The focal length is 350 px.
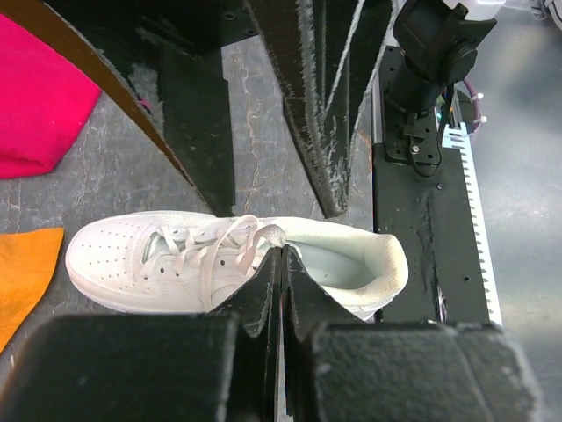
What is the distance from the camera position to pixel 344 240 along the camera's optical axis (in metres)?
0.279

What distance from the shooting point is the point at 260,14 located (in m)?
0.082

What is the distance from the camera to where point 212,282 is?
255 mm

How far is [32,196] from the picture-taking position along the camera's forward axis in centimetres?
35.2

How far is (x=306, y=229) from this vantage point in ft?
0.893

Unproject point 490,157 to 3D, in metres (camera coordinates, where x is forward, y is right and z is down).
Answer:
(0.441, 0.264, -0.070)

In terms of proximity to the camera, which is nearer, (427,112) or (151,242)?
(151,242)

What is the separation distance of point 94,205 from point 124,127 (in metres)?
0.102

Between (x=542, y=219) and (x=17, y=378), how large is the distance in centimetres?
50.2

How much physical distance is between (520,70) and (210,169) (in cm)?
57.7

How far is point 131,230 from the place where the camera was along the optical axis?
285 mm

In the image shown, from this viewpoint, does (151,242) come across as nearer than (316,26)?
No

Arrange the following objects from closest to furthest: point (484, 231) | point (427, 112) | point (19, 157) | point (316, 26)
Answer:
point (316, 26), point (19, 157), point (484, 231), point (427, 112)

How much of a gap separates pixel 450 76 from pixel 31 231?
44.8 cm

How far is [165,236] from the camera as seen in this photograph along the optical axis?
0.272 m

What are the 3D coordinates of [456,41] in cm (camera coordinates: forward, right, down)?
(32.9, 16.4, -16.5)

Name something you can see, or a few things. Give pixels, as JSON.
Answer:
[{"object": "white lace", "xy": [263, 234]}]

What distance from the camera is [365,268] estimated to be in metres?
0.287
